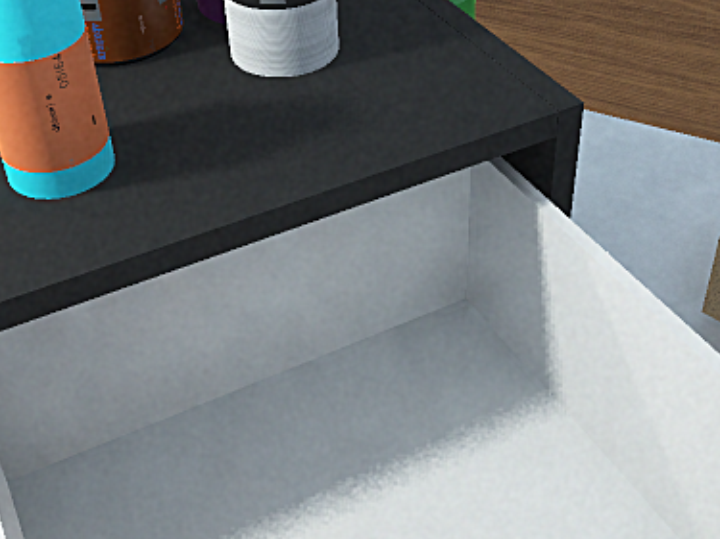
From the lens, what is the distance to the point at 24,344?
50.4cm

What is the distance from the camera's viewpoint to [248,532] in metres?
0.526

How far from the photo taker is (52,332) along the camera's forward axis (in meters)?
0.508

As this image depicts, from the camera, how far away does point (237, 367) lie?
0.585m

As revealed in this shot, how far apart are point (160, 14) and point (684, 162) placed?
42.2 cm

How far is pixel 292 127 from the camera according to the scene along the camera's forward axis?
50.8 cm

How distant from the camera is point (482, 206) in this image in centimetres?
58.2

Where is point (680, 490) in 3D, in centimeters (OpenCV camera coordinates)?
(15.2, 10.4, 49.9)

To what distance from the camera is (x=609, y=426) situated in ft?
1.769

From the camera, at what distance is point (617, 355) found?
19.99 inches

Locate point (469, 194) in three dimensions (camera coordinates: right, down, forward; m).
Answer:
(0.063, -0.043, 0.591)

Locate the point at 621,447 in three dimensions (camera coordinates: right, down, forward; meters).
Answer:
(0.133, 0.091, 0.536)

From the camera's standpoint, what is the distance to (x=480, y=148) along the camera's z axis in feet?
1.640
